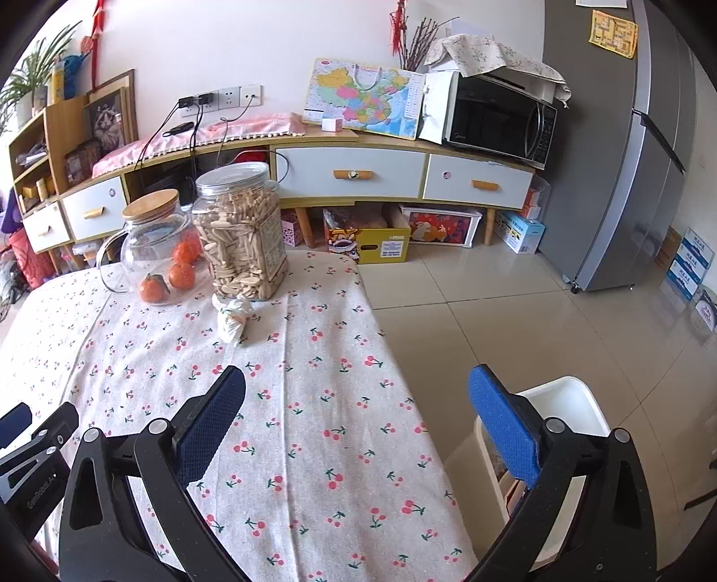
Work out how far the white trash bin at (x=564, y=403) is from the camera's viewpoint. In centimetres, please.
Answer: Looks like 31.8cm.
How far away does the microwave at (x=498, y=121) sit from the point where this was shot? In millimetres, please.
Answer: The microwave at (x=498, y=121) sits about 694mm away.
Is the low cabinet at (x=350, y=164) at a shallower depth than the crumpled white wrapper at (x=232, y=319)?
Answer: No.
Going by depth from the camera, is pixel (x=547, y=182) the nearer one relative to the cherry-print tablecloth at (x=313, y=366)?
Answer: No.
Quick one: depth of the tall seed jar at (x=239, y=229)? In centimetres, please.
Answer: About 26.4cm from the camera.
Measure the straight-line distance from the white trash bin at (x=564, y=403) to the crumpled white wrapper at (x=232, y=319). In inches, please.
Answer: I'd say 18.9in.
